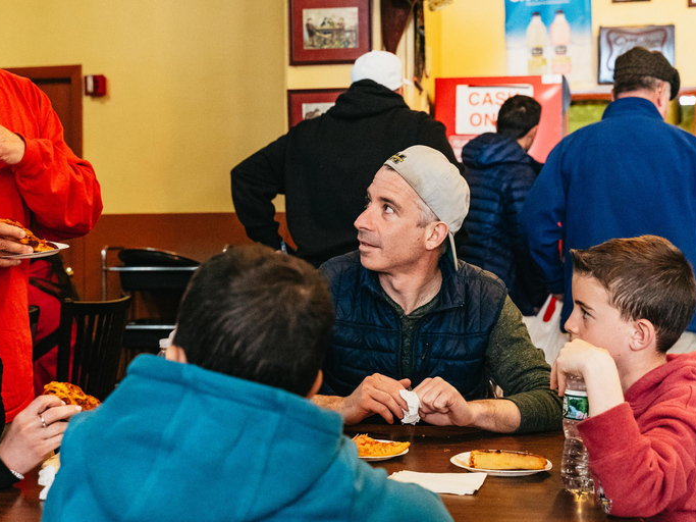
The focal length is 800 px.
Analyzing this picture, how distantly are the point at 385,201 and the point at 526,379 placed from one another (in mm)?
590

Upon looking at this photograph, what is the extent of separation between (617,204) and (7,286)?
6.77 feet

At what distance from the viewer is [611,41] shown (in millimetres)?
6606

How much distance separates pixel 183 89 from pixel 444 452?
4.24 meters

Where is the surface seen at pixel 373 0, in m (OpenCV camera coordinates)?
(0.14, -1.38, 4.24)

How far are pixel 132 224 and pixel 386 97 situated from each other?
2.86 metres

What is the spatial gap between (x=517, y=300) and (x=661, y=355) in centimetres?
237

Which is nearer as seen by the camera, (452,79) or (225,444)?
(225,444)

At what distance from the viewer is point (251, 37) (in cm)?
527

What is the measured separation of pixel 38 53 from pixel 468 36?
3.46m

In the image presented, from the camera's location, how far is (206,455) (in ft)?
2.71

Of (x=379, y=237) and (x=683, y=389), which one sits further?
(x=379, y=237)

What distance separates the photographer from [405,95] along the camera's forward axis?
4.57 meters

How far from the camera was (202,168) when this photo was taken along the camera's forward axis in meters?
5.39

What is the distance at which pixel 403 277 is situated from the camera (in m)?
2.14

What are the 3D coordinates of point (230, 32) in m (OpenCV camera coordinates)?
(-0.78, -1.52, 5.30)

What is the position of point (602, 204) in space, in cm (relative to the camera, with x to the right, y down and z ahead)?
(93, -21, 293)

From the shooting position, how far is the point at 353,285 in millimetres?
2176

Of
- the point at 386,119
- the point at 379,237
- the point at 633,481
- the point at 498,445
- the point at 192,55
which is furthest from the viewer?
the point at 192,55

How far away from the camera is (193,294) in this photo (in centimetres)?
91

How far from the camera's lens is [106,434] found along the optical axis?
0.88m

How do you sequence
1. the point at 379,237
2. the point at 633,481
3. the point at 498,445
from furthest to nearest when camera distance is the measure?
the point at 379,237 > the point at 498,445 > the point at 633,481

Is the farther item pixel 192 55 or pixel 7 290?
pixel 192 55
